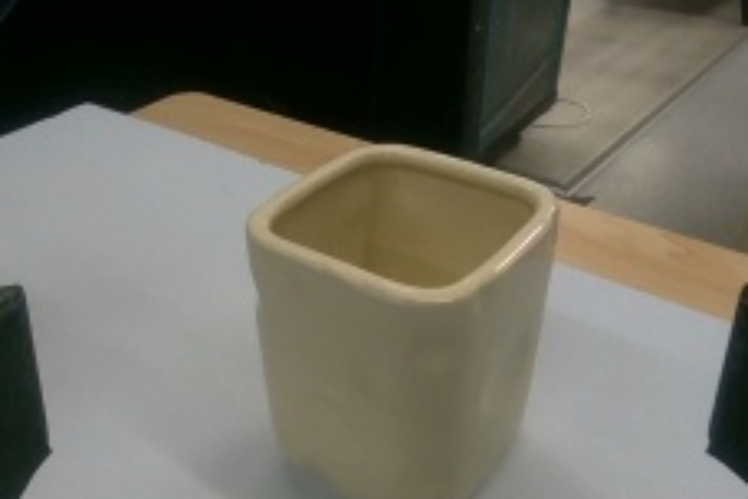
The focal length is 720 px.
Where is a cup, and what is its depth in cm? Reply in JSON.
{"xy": [401, 241], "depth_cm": 27.8}
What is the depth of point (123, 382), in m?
0.331
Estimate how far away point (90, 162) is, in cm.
50.6
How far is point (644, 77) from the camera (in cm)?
239.6
